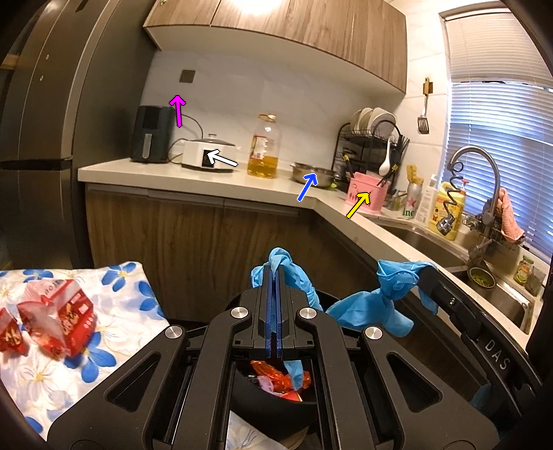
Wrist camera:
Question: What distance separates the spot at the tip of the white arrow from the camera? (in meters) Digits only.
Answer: 0.897

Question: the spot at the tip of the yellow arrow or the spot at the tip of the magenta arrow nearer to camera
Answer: spot at the tip of the yellow arrow

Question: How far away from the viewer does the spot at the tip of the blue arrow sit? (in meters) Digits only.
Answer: 1.125

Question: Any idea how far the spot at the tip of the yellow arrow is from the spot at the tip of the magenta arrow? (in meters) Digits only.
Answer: 1.175

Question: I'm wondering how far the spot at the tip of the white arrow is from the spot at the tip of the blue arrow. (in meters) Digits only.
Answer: 0.559

